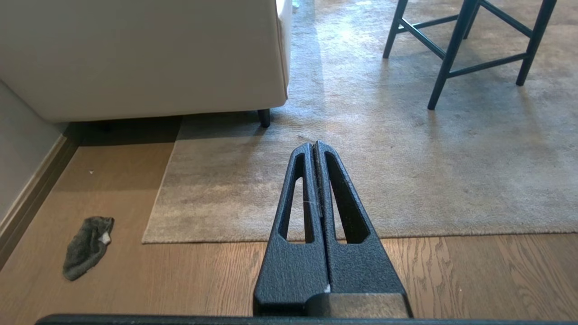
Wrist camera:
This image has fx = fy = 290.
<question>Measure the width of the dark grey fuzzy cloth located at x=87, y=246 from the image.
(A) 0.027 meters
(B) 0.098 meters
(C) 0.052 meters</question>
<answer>B</answer>
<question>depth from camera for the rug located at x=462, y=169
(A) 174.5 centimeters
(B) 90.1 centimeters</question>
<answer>B</answer>
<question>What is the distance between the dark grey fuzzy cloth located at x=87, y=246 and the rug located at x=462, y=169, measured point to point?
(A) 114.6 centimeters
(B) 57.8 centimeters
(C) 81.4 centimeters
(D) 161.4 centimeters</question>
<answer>A</answer>
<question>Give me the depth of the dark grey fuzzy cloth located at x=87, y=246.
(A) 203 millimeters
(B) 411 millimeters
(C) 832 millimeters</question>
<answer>C</answer>
